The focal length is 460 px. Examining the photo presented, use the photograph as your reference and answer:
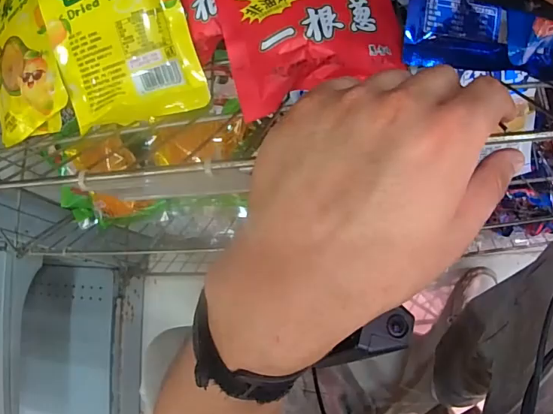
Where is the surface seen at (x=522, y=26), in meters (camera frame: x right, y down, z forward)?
(0.172, -0.121, 0.270)

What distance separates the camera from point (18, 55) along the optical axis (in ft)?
1.174

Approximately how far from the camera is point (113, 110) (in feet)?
1.178

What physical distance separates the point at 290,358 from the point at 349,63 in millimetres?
214

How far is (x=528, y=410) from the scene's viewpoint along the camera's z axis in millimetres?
249

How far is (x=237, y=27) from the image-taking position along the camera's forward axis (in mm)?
314

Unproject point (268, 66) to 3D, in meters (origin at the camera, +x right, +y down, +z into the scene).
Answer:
(-0.005, -0.097, 0.308)

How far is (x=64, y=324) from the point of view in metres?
0.949

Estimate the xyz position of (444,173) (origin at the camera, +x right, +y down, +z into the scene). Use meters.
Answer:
(0.062, -0.012, 0.162)

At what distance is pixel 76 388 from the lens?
0.928 metres

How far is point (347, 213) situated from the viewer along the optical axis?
0.534ft

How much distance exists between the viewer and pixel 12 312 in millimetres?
638

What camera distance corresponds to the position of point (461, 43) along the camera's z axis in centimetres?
30.6
